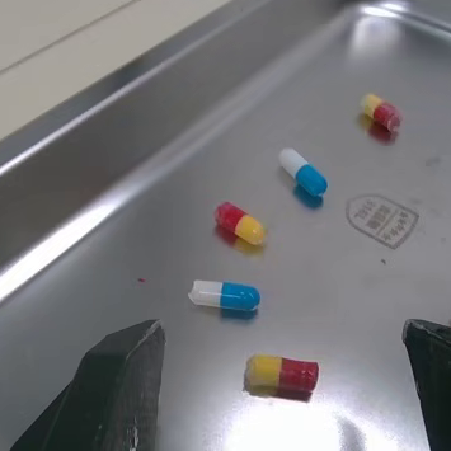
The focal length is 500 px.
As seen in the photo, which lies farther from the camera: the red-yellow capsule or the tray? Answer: The tray.
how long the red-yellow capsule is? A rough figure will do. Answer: 0.02 metres.
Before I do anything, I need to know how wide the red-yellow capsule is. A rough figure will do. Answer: 0.01 metres.
